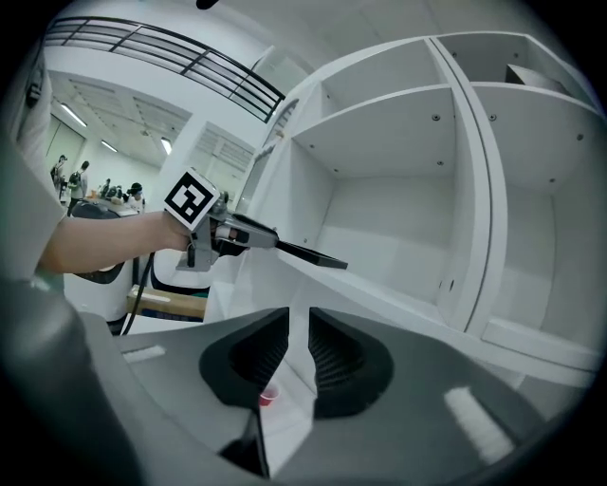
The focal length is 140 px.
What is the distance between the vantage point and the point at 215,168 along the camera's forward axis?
3163 millimetres

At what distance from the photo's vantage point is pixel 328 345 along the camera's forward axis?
8.3cm

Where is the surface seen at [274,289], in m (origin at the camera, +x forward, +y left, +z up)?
(0.443, 0.086, -0.163)

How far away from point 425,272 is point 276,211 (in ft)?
1.33

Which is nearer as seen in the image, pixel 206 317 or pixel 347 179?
pixel 347 179

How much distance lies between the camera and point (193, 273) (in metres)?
1.02

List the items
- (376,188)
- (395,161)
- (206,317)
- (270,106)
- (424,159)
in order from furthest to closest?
(270,106) → (206,317) → (376,188) → (395,161) → (424,159)

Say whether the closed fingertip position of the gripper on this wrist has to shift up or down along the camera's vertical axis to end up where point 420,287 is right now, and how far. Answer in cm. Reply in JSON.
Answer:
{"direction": "down", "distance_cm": 5.5}

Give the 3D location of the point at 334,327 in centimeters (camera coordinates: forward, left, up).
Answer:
(7.8, -2.0, -5.3)

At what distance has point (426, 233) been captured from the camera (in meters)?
0.28

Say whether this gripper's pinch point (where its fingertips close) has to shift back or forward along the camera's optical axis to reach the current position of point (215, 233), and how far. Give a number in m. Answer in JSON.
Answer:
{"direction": "forward", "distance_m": 0.101}

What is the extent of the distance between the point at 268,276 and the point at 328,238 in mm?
231

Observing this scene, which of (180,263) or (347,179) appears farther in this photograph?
(347,179)

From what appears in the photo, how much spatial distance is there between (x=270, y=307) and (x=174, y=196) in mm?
412

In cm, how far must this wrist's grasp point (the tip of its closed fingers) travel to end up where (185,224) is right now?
18.2

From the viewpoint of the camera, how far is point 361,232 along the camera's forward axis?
40.5 centimetres

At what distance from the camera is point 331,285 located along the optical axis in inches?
6.75

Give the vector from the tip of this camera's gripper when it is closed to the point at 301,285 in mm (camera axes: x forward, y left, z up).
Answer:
(402, -6, -114)

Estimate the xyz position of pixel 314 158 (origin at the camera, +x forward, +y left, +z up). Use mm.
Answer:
(439, -43, 268)

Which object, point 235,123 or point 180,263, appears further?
point 235,123

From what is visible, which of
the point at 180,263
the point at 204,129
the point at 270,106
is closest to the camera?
the point at 180,263

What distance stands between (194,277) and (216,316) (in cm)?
64.1

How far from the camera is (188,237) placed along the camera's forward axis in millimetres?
195

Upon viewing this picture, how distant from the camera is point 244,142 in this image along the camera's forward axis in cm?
176.0

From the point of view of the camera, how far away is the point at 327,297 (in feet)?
1.41

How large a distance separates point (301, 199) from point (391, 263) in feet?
1.03

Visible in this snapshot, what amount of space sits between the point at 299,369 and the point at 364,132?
742 mm
